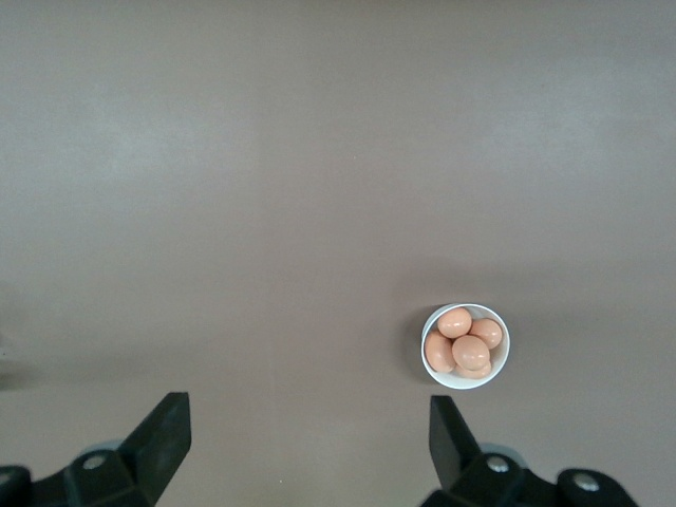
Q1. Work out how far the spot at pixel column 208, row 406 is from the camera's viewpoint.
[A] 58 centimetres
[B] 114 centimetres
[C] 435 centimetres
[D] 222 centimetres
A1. [A]

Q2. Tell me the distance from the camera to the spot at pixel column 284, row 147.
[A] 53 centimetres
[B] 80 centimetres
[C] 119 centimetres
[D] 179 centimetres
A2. [A]

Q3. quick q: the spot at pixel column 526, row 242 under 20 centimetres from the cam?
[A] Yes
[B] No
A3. [B]

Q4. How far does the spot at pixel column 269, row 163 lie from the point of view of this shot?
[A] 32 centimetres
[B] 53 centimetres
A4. [B]

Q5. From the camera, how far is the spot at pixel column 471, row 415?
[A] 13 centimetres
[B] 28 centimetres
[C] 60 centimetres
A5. [C]

